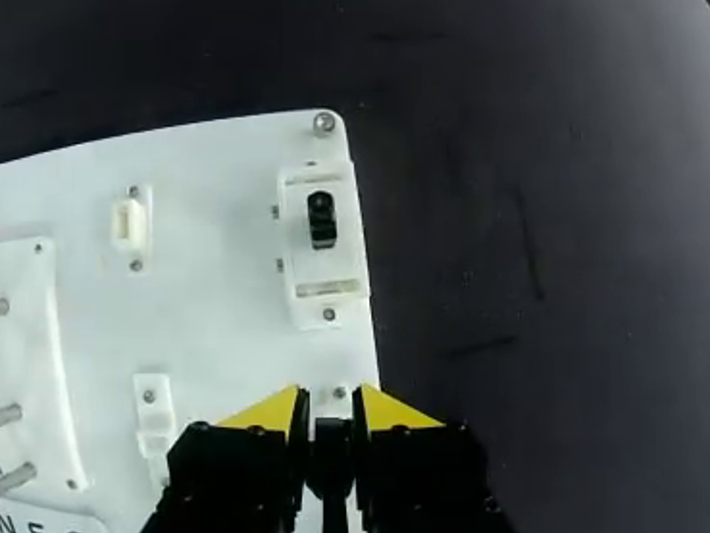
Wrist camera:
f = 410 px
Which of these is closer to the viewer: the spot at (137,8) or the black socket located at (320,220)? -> black socket located at (320,220)
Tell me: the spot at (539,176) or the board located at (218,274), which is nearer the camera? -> board located at (218,274)
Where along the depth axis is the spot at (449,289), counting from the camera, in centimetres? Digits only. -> 17.9
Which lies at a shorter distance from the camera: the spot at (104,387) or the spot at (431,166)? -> spot at (104,387)
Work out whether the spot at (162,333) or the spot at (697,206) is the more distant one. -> spot at (697,206)
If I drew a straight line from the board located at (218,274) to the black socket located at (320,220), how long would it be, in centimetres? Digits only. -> 5.9
